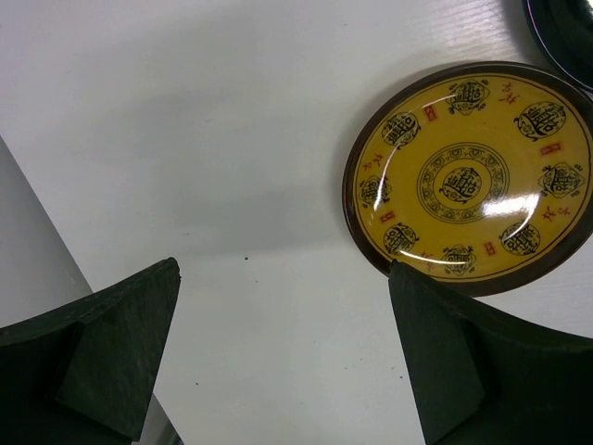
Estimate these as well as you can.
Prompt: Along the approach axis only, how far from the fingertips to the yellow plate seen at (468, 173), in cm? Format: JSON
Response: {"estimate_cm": 8.6}

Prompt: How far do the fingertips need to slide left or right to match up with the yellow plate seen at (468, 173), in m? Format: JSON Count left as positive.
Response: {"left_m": -0.113}

